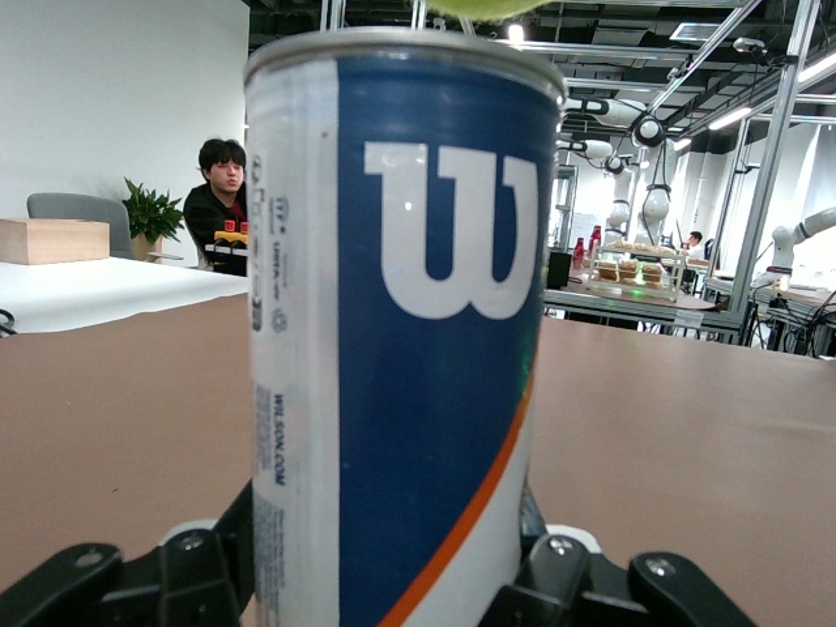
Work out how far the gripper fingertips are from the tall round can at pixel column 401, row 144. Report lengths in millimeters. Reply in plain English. The straight-line distance between the gripper tips and the tall round can at pixel column 401, row 144 is 126 millimeters.
